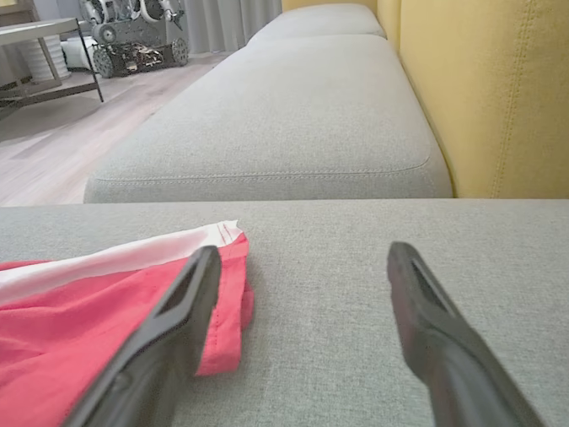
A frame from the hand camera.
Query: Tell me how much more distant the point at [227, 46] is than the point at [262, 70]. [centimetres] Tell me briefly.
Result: 264.5 cm.
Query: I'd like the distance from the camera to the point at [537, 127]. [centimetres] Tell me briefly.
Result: Estimated at 44.1 cm.
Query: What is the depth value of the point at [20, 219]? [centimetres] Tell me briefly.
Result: I'd estimate 44.9 cm.
